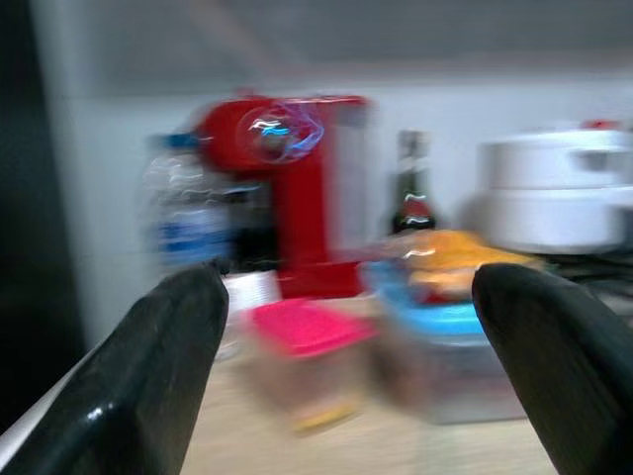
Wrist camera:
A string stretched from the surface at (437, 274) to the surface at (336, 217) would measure 29.8 cm.
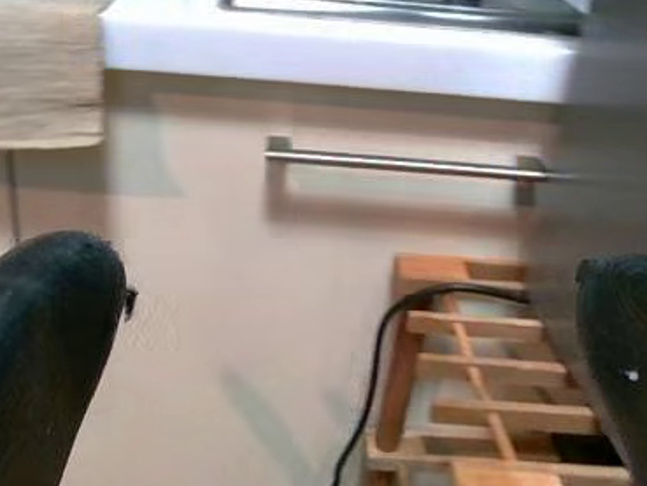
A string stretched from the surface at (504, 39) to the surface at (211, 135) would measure 21.4 cm.
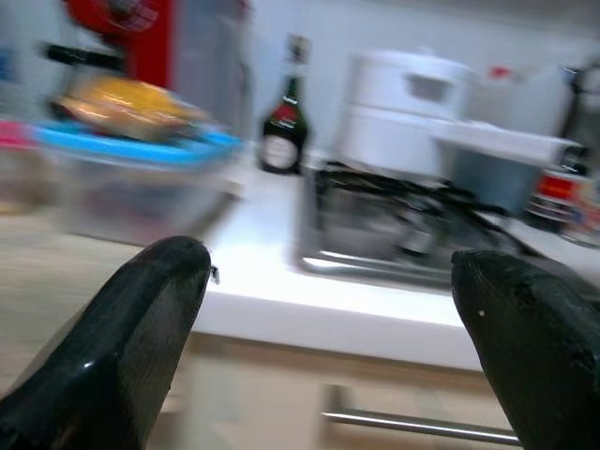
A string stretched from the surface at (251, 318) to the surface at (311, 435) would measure 12.3 cm.
